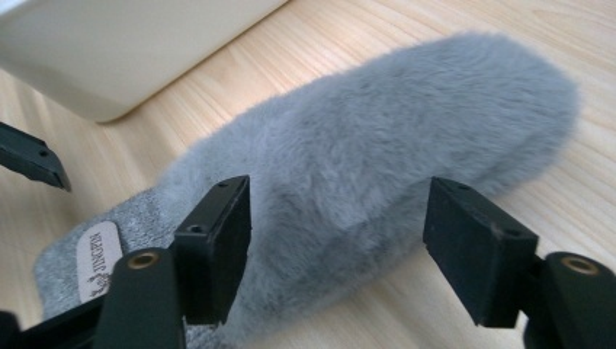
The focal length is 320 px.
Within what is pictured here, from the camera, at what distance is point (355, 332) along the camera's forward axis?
14.8cm

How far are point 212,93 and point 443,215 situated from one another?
197mm

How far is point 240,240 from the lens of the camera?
8.7cm

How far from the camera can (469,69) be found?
134 millimetres

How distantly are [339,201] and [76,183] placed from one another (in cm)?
20.6

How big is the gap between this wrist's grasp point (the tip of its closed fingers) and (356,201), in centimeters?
1.8

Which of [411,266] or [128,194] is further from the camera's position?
[128,194]

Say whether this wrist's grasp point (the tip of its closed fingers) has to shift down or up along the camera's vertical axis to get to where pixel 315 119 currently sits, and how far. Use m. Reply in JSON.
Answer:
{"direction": "up", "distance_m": 0.030}

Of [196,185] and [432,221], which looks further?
[196,185]

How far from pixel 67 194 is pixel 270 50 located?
0.182 meters

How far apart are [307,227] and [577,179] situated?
138 millimetres

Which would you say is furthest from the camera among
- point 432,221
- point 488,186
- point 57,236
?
point 57,236

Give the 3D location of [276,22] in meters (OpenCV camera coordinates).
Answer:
(-0.025, -0.123, 0.255)

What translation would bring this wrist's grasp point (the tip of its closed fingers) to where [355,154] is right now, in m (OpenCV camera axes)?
(0.011, -0.015, 0.018)

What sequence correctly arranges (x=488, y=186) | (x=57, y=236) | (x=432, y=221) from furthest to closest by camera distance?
(x=57, y=236)
(x=488, y=186)
(x=432, y=221)

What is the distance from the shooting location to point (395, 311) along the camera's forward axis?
148 millimetres

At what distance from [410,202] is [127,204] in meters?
0.118

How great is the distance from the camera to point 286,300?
0.129 meters

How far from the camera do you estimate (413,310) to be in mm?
147

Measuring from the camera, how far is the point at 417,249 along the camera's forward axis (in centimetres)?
15.6

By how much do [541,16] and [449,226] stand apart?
198 mm

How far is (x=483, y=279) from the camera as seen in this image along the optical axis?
0.238ft

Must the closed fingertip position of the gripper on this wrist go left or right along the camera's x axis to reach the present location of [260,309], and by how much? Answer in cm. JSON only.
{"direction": "left", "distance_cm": 2.8}

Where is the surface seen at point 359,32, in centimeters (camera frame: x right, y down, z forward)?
(3.8, -10.4, 23.1)

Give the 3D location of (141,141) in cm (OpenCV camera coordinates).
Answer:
(-12.2, -2.4, 23.1)

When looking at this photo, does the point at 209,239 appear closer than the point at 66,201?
Yes

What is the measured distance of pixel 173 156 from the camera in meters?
0.219
